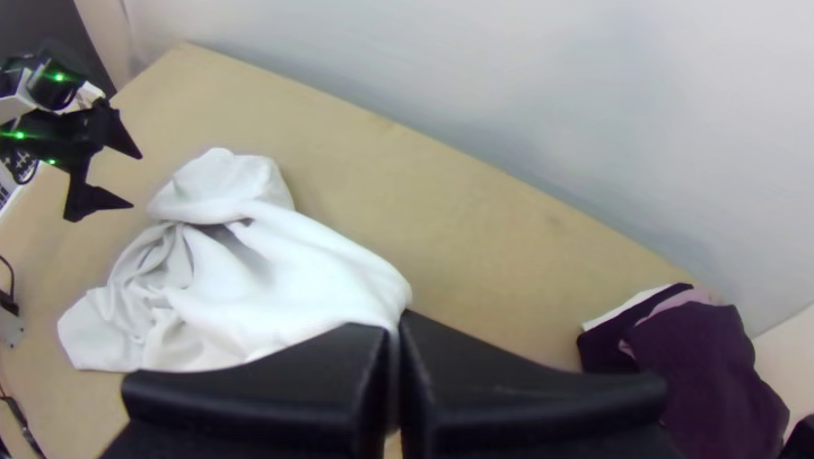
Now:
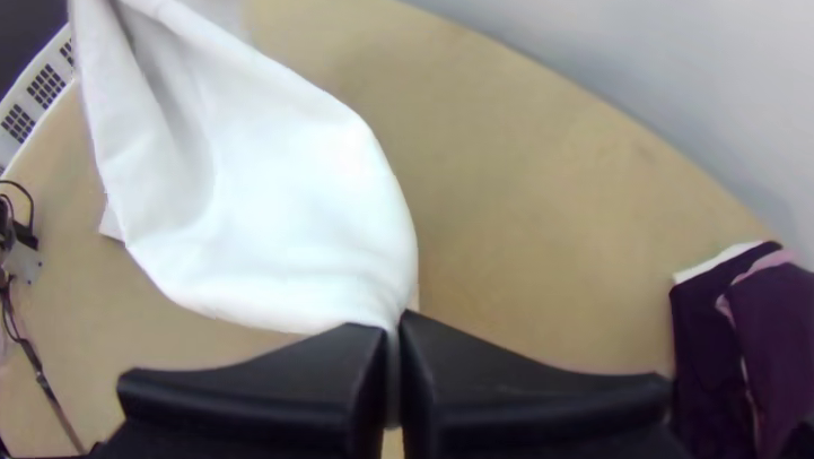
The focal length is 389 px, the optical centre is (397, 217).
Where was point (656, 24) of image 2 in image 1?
[560, 103]
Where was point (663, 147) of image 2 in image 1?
[572, 212]
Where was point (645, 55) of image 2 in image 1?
[552, 132]
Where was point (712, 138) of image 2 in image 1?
[623, 196]
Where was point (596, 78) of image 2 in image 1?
[511, 155]
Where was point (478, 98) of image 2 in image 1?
[401, 186]
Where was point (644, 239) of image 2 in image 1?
[553, 296]
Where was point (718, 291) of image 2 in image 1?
[618, 335]
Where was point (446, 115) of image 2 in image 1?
[374, 203]
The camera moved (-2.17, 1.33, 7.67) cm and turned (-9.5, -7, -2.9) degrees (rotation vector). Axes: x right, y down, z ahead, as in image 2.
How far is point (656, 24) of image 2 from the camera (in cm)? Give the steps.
In image 1: (560, 103)
Lens distortion: too large to triangulate
Estimated depth ~ 34.5 cm
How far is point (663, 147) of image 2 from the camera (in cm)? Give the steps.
In image 1: (572, 212)
Lens distortion: too large to triangulate
Estimated depth ~ 40.4 cm
